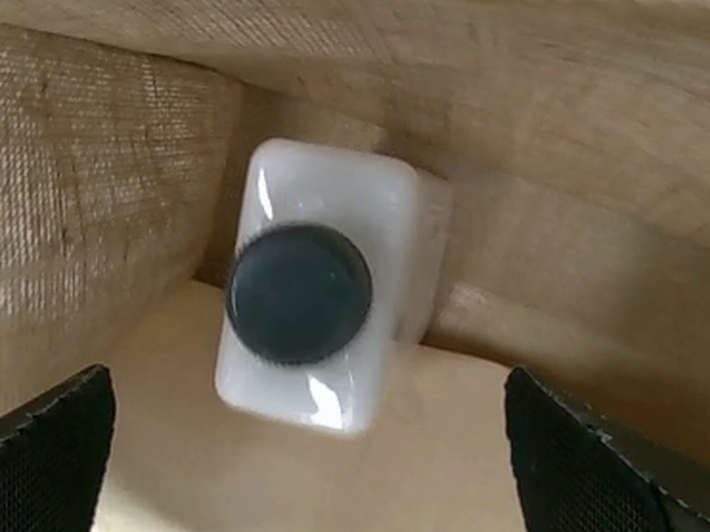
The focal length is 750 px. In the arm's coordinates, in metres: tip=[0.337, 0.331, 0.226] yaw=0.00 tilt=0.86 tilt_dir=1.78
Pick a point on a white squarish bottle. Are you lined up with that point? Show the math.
White squarish bottle: at (309, 289)
Spot straight below the gripper: (343, 350)
Gap right in the image ≈ -0.008 m
Gap up in the image ≈ 0.015 m
Image right, in the arm's axes = (cos(yaw), sin(yaw)) = (cos(0.00), sin(0.00)) = (1.000, 0.000)
Image up, in the arm's axes = (-sin(yaw), cos(yaw)) = (0.000, 1.000)
Move = gap right · image right + gap up · image up = -0.008 · (1.000, 0.000) + 0.015 · (0.000, 1.000) = (-0.008, 0.015) m
Goal = tip + move = (0.337, 0.331) + (-0.008, 0.015) = (0.329, 0.346) m
Distance to move = √((-0.008)² + 0.015²) = 0.017 m
Lined up (within 0.02 m)? 0.017 < 0.02, so yes
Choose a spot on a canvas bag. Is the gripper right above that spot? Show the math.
Canvas bag: at (2, 175)
Spot straight below the gripper: (343, 350)
Gap right in the image ≈ -0.085 m
Gap up in the image ≈ 0.043 m
Image right, in the arm's axes = (cos(yaw), sin(yaw)) = (cos(0.00), sin(0.00)) = (1.000, 0.000)
Image up, in the arm's axes = (-sin(yaw), cos(yaw)) = (0.000, 1.000)
Move = gap right · image right + gap up · image up = -0.085 · (1.000, 0.000) + 0.043 · (0.000, 1.000) = (-0.085, 0.043) m
Goal = tip + move = (0.337, 0.331) + (-0.085, 0.043) = (0.252, 0.374) m
Distance to move = √((-0.085)² + 0.043²) = 0.095 m
Lined up (within 0.02 m)? 0.095 ≥ 0.02, so no
